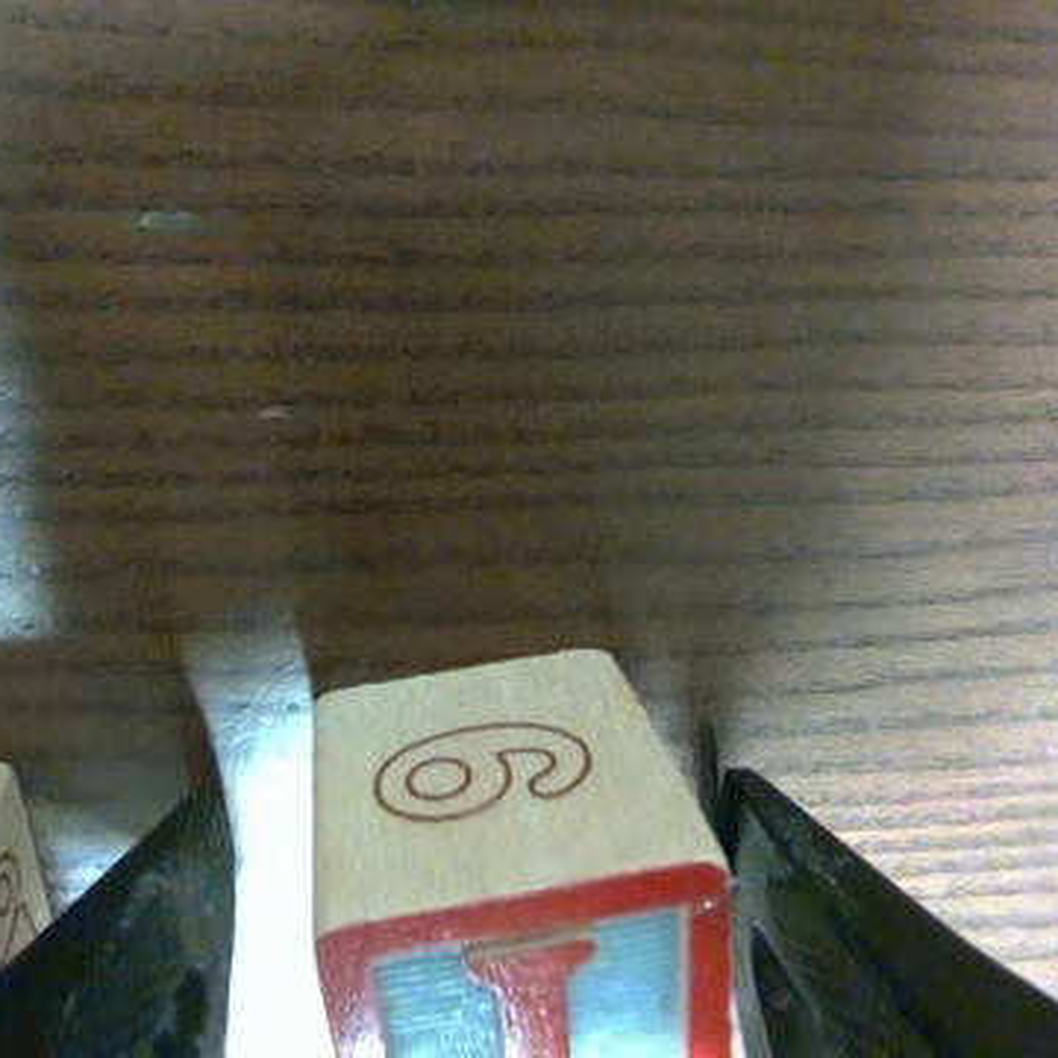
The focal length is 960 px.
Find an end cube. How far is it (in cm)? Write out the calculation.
Location: (504, 780)
Endpoints: (315, 853), (724, 853)
Apparent span = 724 - 315 = 409 px
Real span ≈ 3.1 cm
Depth = focal length * real span / apparent span = 960 * 3.1 / 409 = 7.3 cm
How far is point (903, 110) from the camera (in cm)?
7.8
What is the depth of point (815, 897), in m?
0.073
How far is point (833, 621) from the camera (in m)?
0.096
